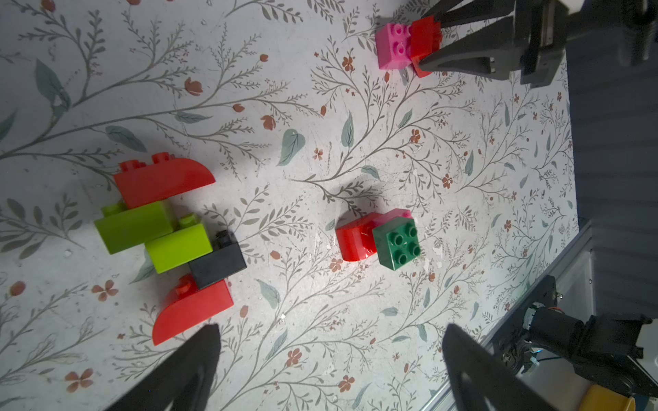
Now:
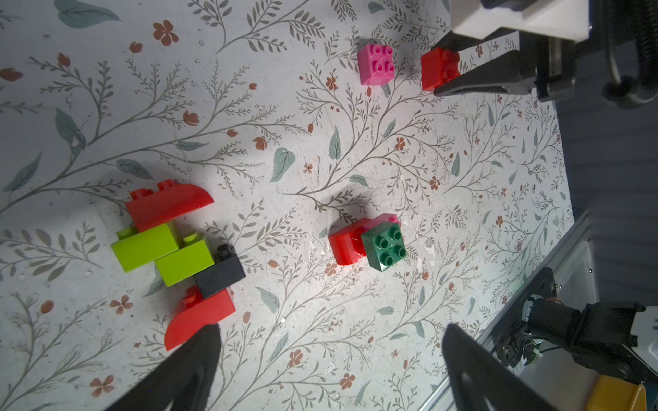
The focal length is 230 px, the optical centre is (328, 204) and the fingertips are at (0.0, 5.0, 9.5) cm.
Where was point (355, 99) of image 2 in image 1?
[372, 83]
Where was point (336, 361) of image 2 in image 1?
[336, 362]
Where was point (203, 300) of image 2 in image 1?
[198, 291]
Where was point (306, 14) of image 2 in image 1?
out of view
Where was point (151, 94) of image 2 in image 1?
[149, 54]
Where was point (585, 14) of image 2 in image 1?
out of view
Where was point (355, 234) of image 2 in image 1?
[364, 229]
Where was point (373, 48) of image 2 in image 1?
[394, 28]
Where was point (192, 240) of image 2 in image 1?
[189, 223]
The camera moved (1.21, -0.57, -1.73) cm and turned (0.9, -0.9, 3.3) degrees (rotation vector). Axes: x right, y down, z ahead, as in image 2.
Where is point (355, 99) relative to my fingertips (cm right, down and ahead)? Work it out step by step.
In image 1: (372, 83)
Lens distortion: small
Corrected for the turn = (372, 83) rotated by (-0.9, 0.9, -3.3) degrees = (368, 85)
Disparity in y = 85 - 99 = -14 px
Pixels from centre = 85 - 204 = -119 px
Depth = (focal length · move down - pixels from centre · move ahead) / disparity = (230 · (-0.57) - (-119) · (-1.73)) / (-14) = (-131.1 - 205.87) / (-14) = -336.97 / (-14) = 24.1 cm
Right of the camera ≈ 2.8 cm
Down from the camera ≈ -10.3 cm
Offset = (right, down, depth) - fingertips = (2.8, -10.3, 24.1) - (0.0, 5.0, 9.5) = (2.8, -15.3, 14.6) cm
Between the fingers? no
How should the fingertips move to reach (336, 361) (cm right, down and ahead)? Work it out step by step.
In image 1: (336, 362)
Lens distortion: small
Corrected for the turn = (336, 362) rotated by (-0.9, 0.9, -3.3) degrees = (349, 367)
Disparity in x = 349 - 336 = 13 px
Pixels from centre = 349 - 328 = 21 px
Depth = (focal length · move right - pixels from centre · move ahead) / disparity = (230 · 1.21 - 21 · (-1.73)) / 13 = (278.3 - (-36.33)) / 13 = 314.63 / 13 = 24.2 cm
Right of the camera ≈ 0.9 cm
Down from the camera ≈ 15.5 cm
Offset = (right, down, depth) - fingertips = (0.9, 15.5, 24.2) - (0.0, 5.0, 9.5) = (0.9, 10.5, 14.7) cm
Between the fingers? no
